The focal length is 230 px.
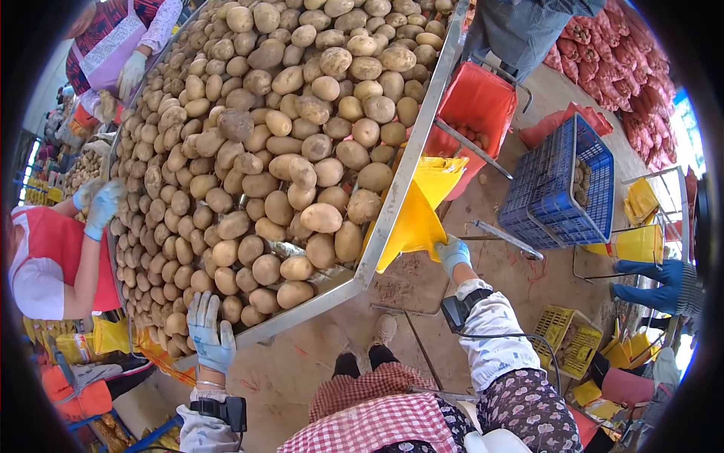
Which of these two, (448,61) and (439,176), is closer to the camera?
(448,61)

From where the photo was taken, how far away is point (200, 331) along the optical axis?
1.038 feet

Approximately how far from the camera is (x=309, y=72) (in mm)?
331

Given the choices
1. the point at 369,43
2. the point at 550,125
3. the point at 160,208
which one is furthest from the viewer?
the point at 550,125

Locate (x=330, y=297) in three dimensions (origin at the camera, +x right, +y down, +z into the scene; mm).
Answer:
(-42, 95, 331)

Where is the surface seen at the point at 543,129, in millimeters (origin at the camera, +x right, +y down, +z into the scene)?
(1087, -608, 934)

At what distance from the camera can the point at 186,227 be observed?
1.229 ft

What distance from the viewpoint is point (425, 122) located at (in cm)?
33.0

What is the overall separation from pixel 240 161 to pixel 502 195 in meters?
1.31

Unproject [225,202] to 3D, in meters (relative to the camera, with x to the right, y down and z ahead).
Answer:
(-0.250, -0.056, 0.382)

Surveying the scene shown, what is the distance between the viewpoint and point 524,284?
106.9cm

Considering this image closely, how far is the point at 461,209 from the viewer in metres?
1.13

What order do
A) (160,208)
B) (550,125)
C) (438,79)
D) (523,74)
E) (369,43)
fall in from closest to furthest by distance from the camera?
(369,43), (438,79), (160,208), (523,74), (550,125)

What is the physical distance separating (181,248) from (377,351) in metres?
0.89

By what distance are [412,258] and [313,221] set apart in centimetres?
87.8

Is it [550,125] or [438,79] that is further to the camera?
[550,125]

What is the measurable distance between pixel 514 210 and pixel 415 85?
3.105ft

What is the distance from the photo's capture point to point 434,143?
0.58m

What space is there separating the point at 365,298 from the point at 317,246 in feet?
2.71

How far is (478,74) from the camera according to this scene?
51.3 centimetres

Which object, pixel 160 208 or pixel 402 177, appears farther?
pixel 160 208

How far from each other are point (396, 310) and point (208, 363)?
0.92 meters

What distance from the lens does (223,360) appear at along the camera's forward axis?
0.32 m
